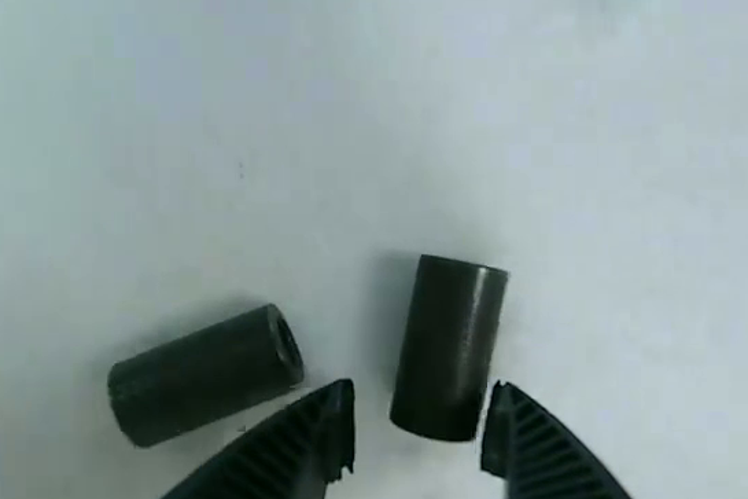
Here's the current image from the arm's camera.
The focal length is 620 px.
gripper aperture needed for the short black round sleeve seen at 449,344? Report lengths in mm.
Looks like 20 millimeters.

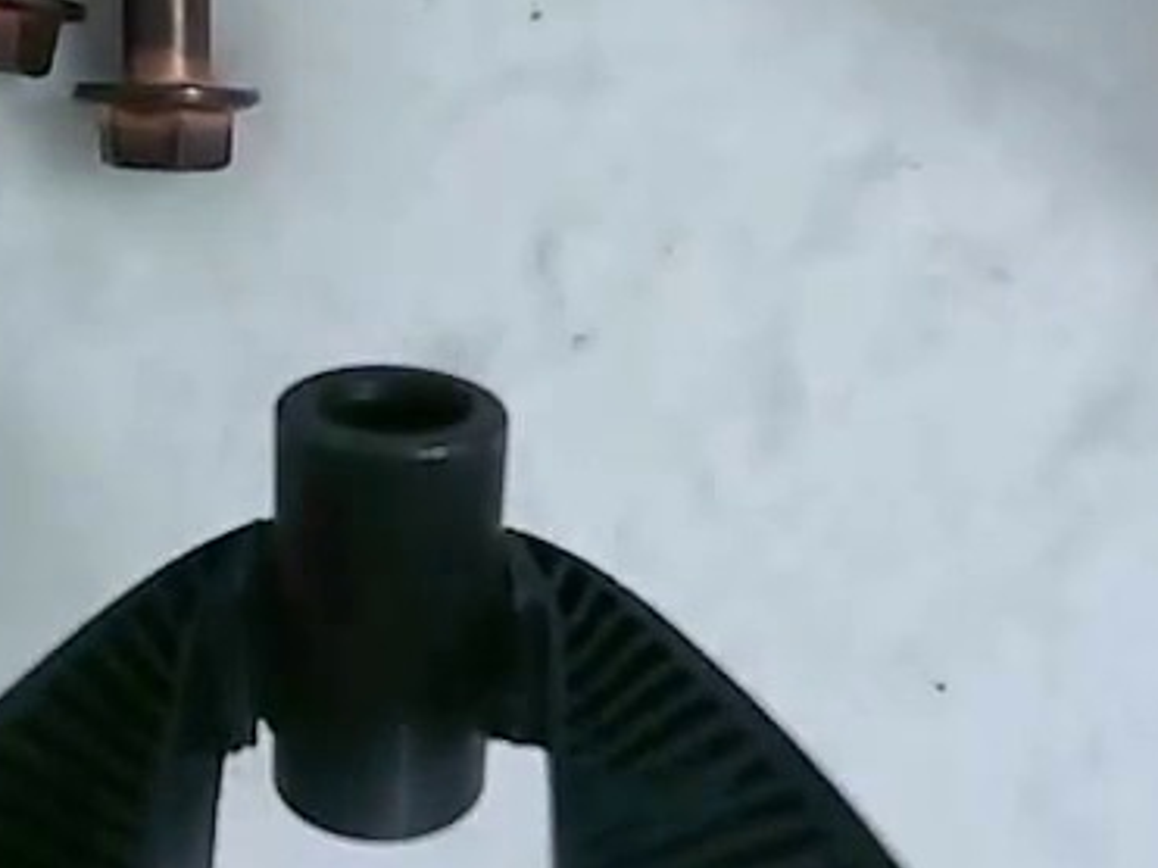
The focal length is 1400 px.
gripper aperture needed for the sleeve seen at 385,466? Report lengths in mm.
Looks like 22 millimeters.

